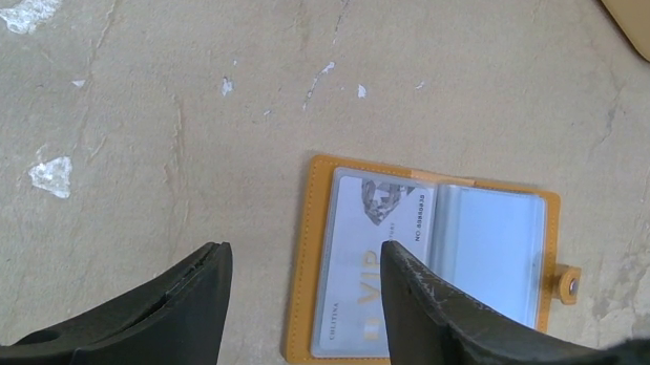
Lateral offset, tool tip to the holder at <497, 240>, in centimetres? 10.3 centimetres to the right
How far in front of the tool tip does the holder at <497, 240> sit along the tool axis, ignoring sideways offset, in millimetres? about 62 millimetres
